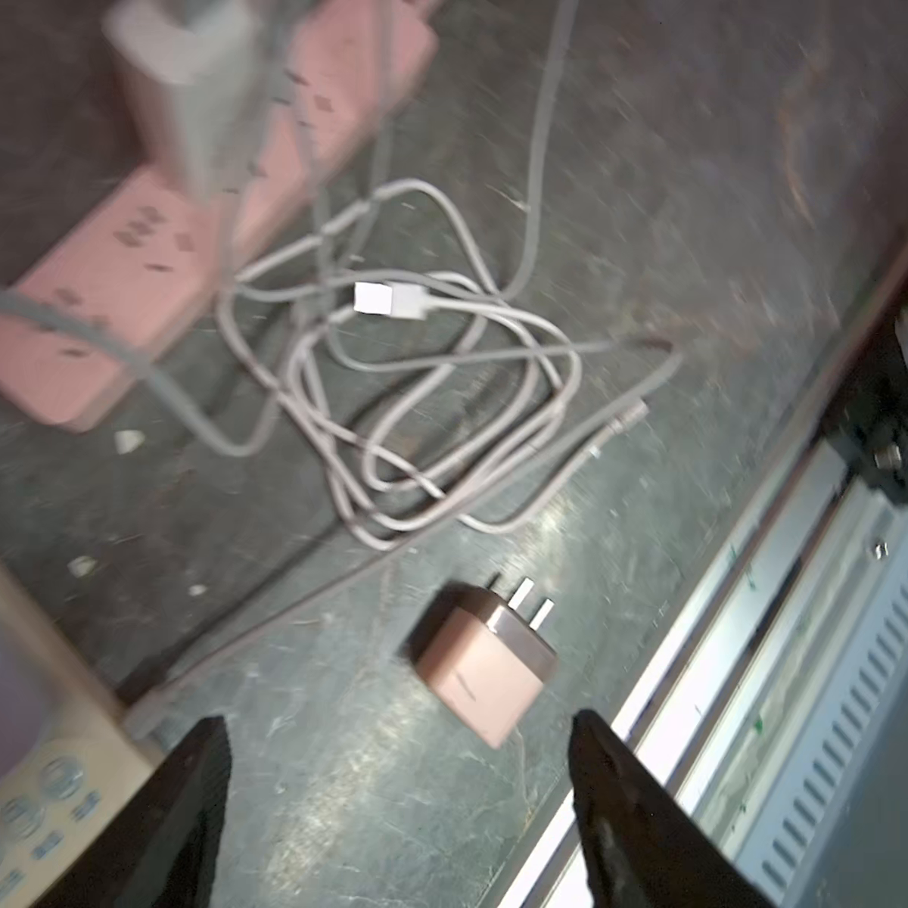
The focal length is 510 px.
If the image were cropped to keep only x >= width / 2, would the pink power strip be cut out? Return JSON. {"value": "yes"}
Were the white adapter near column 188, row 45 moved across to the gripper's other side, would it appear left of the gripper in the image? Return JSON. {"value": "no"}
